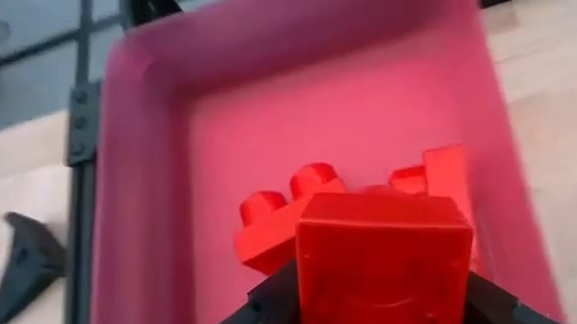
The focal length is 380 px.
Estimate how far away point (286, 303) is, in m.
0.074
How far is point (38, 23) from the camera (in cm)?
172.0
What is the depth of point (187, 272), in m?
0.226
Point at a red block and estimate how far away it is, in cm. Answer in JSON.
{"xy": [382, 241], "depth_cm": 6.7}
